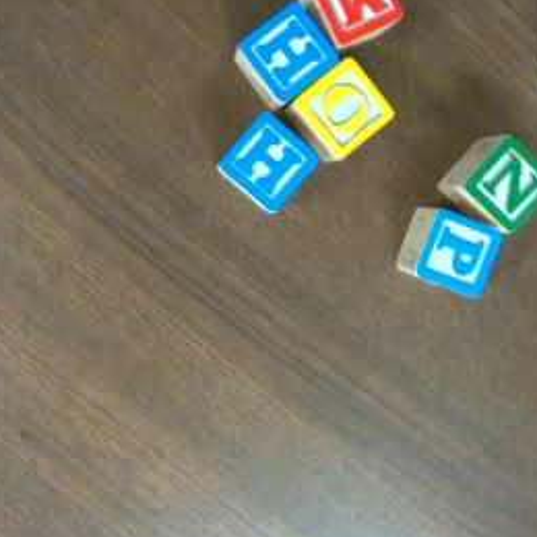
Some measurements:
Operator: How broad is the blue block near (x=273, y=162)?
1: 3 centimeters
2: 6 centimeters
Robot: 1
